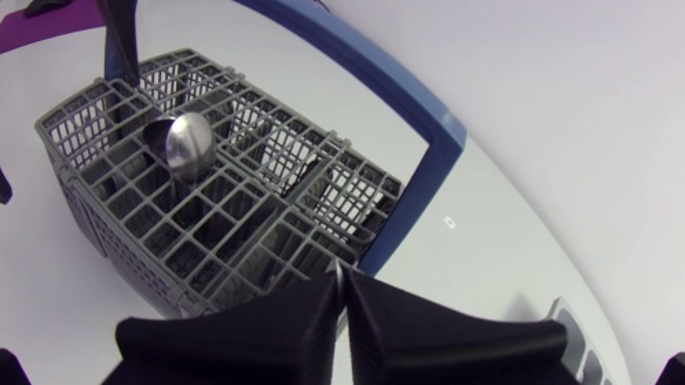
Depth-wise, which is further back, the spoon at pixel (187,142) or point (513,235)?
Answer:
The farther one is point (513,235).
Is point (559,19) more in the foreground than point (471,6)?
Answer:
yes
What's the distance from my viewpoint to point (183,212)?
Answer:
I'd estimate 13.6 centimeters.
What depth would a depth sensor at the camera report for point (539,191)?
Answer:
Around 54.4 centimeters.
